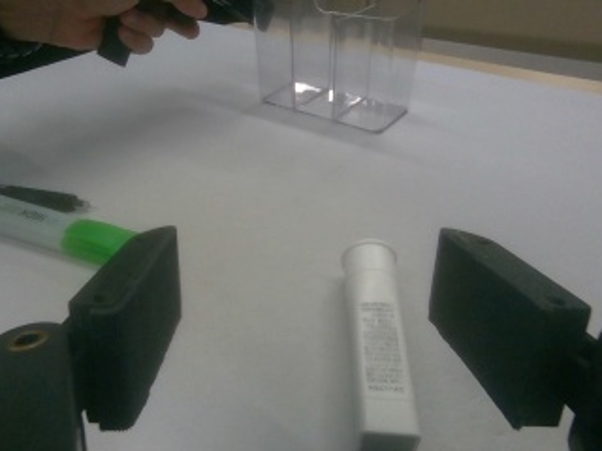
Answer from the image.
1. Need to know how much deeper point column 335, row 190 is than the white tube at column 379, row 339.
[A] 2.5 in
[B] 4.5 in
[B]
2. how far away is point column 31, row 333 from the camera in this shot
[A] 0.5 in
[B] 1.1 in
[C] 5.4 in
[D] 2.5 in
[D]
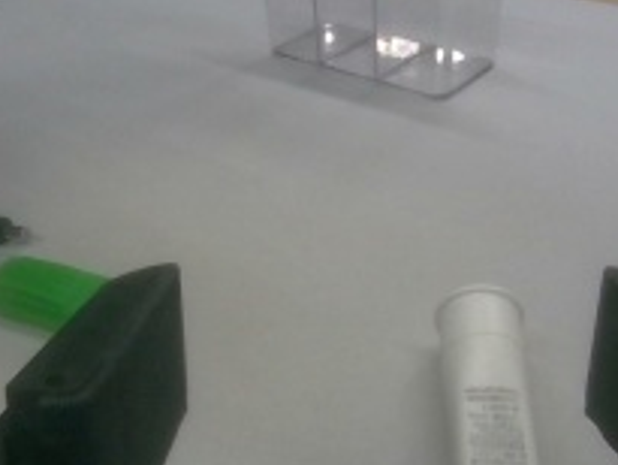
3. Need to know how much deeper point column 607, row 203 is than the tube at column 501, row 451.
[A] 2.6 in
[B] 4.4 in
[B]
4. how far away is point column 507, row 421 from the camera in this shot
[A] 3.7 in
[B] 6.2 in
[C] 2.2 in
[B]
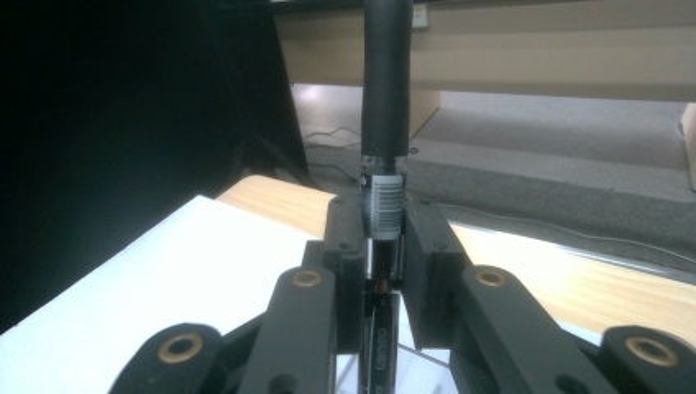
5. Need to know how much deeper point column 668, row 153 is than point column 399, row 187.
[A] 83.3 in
[B] 23.9 in
[C] 54.9 in
[D] 36.2 in
[C]
6. how far away is the pen at column 386, row 123 from the camera in this shot
[A] 7.8 in
[B] 3.6 in
[B]
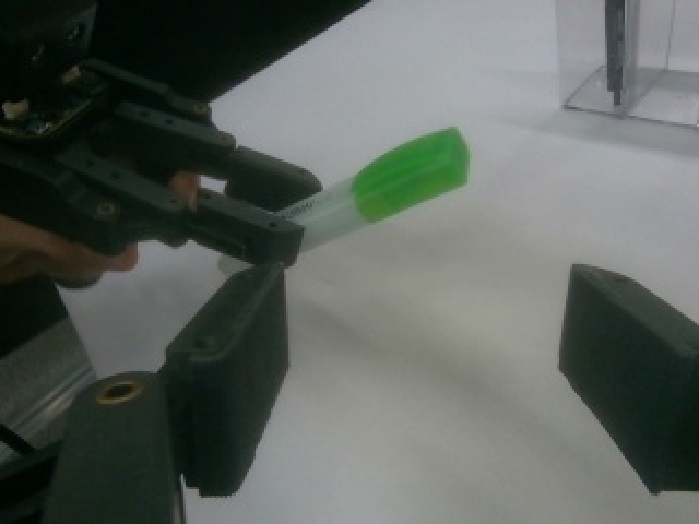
7. Need to know how much deeper point column 114, row 208 is than point column 188, row 378.
[A] 7.3 in
[B] 4.1 in
[B]
8. how far away is point column 372, row 121 from the camera in this shot
[A] 7.9 in
[B] 14.5 in
[B]
